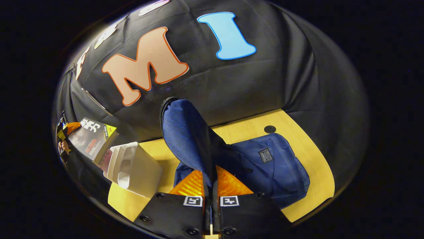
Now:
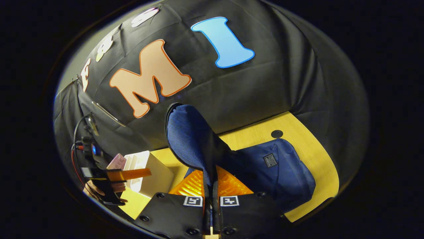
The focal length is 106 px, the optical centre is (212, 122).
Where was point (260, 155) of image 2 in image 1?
[256, 150]
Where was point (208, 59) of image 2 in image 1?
[209, 50]
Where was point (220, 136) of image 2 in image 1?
[213, 129]
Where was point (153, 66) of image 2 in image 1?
[151, 52]
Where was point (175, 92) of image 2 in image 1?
[169, 80]
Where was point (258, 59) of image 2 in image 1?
[259, 55]
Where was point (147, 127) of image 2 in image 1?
[135, 117]
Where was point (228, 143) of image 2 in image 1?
[222, 137]
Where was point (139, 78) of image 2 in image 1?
[134, 64]
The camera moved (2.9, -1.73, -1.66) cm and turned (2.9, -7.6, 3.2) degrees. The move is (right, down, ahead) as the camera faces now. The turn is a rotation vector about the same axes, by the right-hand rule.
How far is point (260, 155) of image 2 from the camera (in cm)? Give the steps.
In image 1: (256, 150)
Lens distortion: too large to triangulate
Estimated depth: about 28.4 cm
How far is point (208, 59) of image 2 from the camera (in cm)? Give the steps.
In image 1: (209, 50)
Lens distortion: too large to triangulate
Estimated depth: about 33.3 cm
